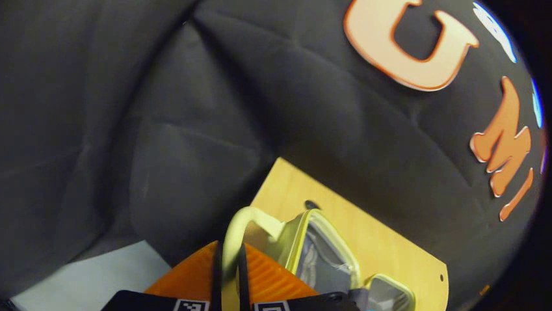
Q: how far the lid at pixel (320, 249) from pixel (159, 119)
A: Just about 54.8 cm.
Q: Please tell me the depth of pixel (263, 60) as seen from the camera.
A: I'd estimate 48.0 cm.
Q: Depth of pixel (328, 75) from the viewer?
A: Looks like 46.2 cm.
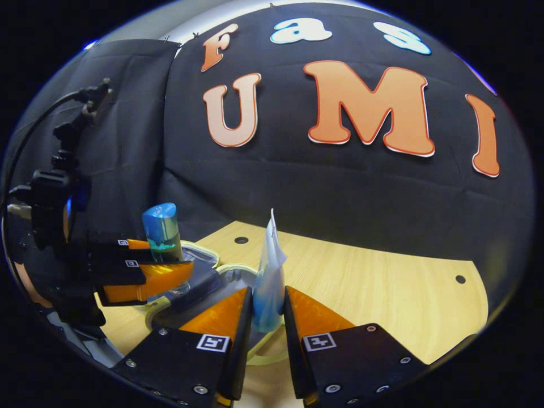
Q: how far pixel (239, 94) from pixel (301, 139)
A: Just about 29.2 cm.
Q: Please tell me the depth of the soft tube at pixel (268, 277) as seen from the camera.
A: I'd estimate 11.2 cm.
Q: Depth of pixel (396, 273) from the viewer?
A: Looks like 42.4 cm.
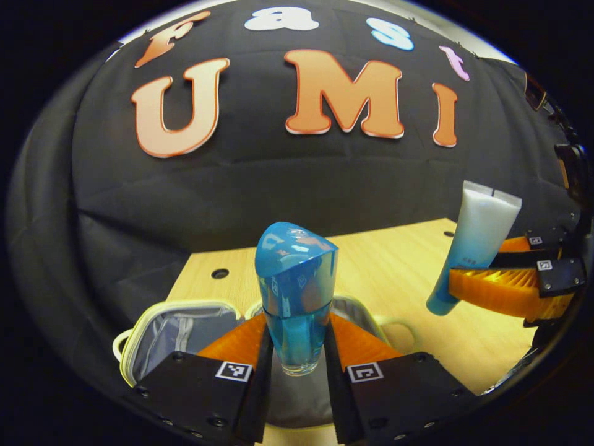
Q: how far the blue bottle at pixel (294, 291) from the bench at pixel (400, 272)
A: Just about 54.3 cm.
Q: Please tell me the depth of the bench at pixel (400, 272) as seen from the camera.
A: I'd estimate 51.4 cm.
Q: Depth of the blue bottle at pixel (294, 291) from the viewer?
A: Looks like 8.5 cm.
